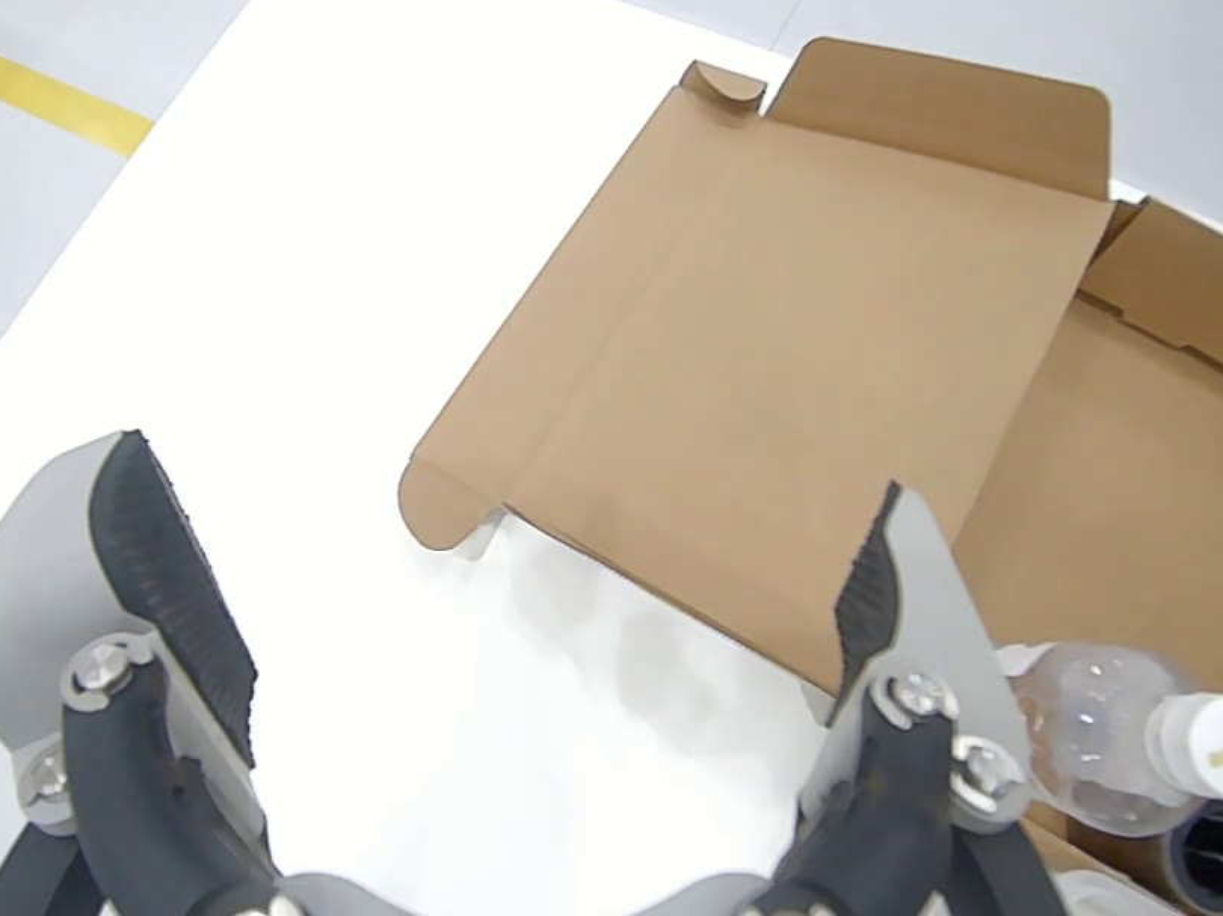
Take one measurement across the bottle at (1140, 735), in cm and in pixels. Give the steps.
Physical span ≈ 6.2 cm
Opposite edges: (1140, 652), (1140, 836)
Span in the image = 836 - 652 = 184 px
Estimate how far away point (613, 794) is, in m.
0.38
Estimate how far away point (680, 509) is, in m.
0.38
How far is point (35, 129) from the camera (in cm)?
150.2
